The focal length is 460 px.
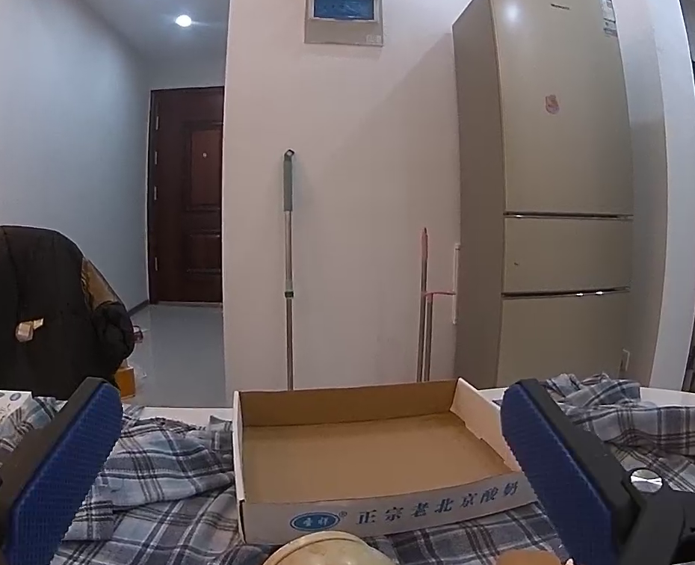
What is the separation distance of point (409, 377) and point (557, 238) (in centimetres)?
83.9

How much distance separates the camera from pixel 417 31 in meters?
1.682

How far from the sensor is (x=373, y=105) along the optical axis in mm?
1715

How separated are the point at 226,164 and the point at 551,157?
118.1cm

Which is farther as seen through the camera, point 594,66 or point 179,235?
point 179,235

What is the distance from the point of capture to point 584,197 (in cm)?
133.1

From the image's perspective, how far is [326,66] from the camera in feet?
5.504

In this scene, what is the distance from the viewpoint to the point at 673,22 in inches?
52.37

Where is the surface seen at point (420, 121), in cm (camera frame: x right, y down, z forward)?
(29.8, -63.5, 173.8)

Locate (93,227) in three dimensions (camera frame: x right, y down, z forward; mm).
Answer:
(-1860, -382, 2996)

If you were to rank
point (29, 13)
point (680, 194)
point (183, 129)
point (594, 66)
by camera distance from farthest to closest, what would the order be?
1. point (183, 129)
2. point (29, 13)
3. point (680, 194)
4. point (594, 66)

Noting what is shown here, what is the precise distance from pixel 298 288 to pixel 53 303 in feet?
2.996

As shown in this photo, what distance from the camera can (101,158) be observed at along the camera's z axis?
3.068 m

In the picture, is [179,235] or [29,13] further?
[179,235]

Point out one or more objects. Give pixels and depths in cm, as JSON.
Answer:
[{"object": "fridge", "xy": [545, 185], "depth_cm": 131.7}, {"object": "black jacket", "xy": [29, 320], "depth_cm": 119.8}, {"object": "empty cardboard tray", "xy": [373, 454], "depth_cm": 40.1}, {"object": "blue plaid cloth", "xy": [178, 536], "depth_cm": 27.2}]

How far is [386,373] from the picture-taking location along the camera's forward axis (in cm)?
185.0

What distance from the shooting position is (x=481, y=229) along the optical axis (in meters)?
1.549

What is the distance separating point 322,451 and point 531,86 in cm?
130.2
